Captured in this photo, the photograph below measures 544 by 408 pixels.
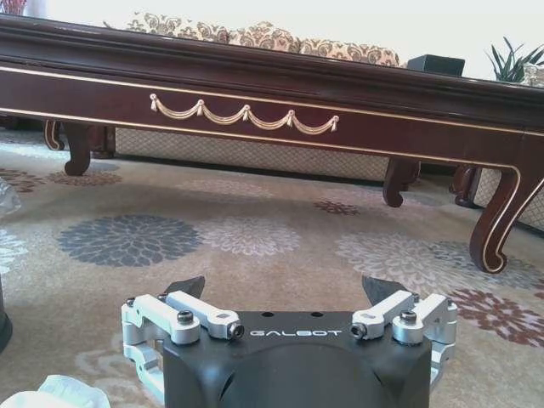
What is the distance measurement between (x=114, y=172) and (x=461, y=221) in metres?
1.664

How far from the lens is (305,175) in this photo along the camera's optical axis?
2.087 m

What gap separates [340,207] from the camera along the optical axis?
58.75 inches

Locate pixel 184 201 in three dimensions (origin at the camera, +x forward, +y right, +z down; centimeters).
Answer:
(130.9, -32.5, -1.7)

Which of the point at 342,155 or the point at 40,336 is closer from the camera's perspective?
the point at 40,336

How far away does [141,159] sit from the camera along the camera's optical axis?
2.029m

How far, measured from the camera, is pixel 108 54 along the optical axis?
739 mm

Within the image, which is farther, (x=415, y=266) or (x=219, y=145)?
(x=219, y=145)

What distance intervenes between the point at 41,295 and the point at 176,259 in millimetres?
288

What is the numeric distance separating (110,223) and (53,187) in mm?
475

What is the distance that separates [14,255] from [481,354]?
98.5 centimetres

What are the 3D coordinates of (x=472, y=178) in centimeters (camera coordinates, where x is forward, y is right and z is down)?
(176.3, 109.2, -15.0)

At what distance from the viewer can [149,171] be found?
1.780 metres

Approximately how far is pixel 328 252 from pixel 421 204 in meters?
1.004

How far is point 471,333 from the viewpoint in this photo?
65.6cm

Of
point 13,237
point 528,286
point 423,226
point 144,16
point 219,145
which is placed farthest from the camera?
point 144,16

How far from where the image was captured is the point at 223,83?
774mm

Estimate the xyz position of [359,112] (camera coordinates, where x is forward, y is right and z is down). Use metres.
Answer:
(0.814, 0.224, -0.229)

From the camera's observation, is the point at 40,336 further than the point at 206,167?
No

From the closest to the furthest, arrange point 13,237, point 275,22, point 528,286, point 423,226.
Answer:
1. point 13,237
2. point 528,286
3. point 423,226
4. point 275,22

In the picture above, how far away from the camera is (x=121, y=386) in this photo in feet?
1.460

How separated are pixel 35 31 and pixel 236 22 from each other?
2208 millimetres

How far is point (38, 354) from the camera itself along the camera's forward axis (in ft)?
1.573
